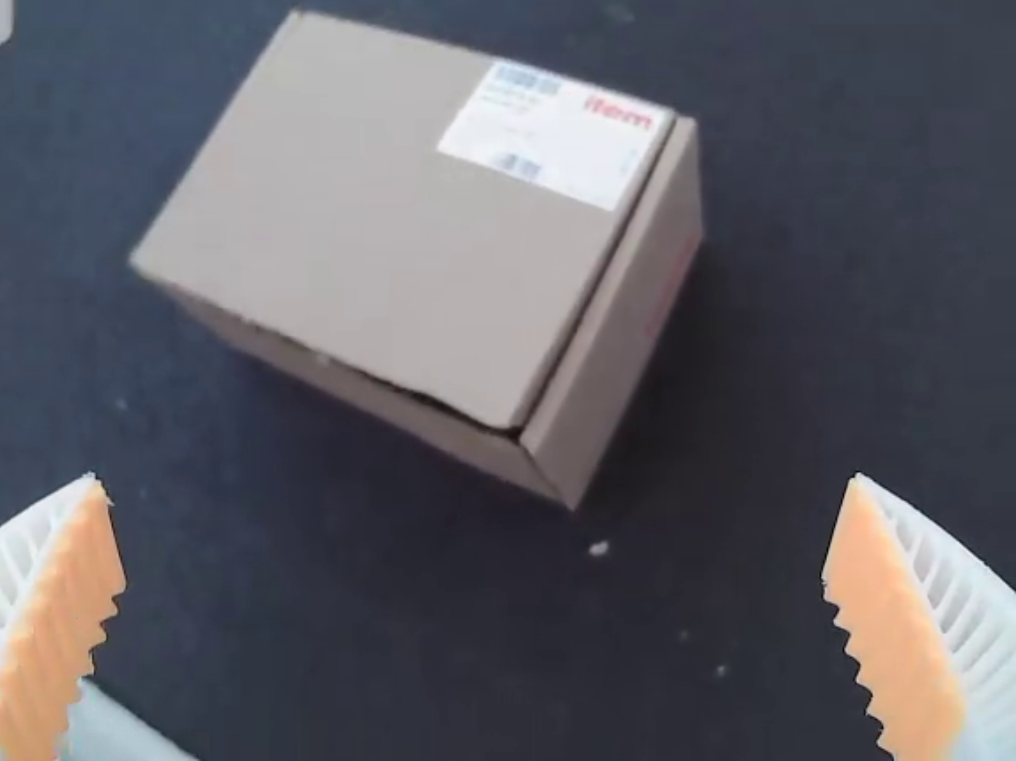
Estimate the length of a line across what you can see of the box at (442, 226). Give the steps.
Actual size: about 19.1 cm
Opposite edges: (220, 119), (659, 330)
Apparent size = sqrt((659 - 220)^2 + (330 - 119)^2) = 487 px
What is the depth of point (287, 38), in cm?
37.3
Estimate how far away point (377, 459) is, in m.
0.40
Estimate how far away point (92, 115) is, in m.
0.52
